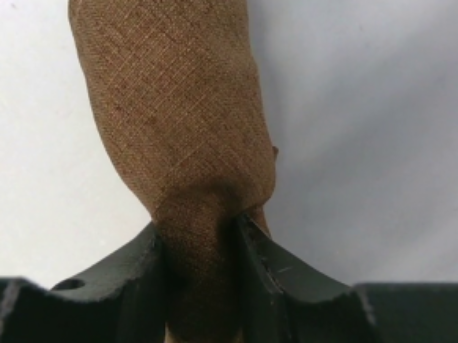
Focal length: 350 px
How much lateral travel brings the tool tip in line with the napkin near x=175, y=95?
left by 0.8 centimeters

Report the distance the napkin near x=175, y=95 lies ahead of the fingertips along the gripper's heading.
0.7 centimeters

